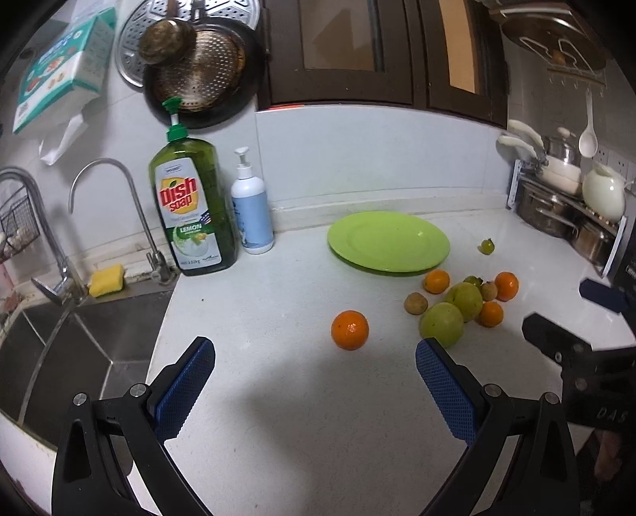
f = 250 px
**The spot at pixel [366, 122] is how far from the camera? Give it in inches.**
16.2 in

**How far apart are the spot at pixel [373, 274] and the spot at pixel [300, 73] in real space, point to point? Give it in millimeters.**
430 mm

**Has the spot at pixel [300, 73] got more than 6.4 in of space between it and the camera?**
yes

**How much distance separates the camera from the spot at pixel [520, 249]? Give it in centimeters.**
38.7 cm

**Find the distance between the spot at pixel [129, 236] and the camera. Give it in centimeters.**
42.2 cm

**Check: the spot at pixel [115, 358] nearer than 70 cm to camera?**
yes

